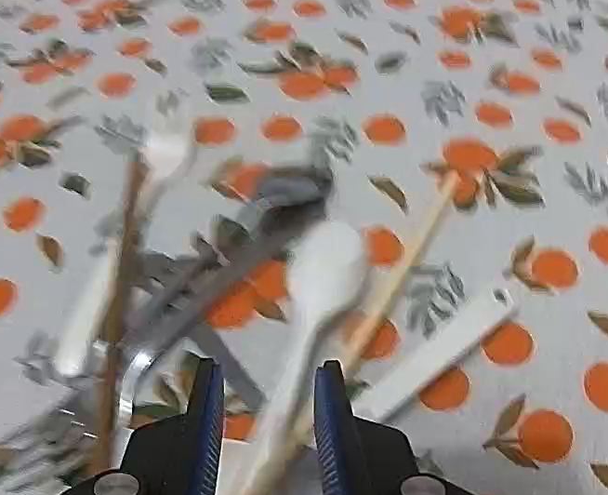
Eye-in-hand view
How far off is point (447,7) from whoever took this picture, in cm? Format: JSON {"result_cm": 36.2}
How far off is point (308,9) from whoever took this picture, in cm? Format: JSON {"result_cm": 36.1}
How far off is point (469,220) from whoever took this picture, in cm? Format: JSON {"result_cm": 25.0}
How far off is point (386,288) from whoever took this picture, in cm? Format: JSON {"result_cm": 23.1}
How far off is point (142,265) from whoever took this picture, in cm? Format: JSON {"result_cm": 24.0}
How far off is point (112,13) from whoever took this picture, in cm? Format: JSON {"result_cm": 37.4}
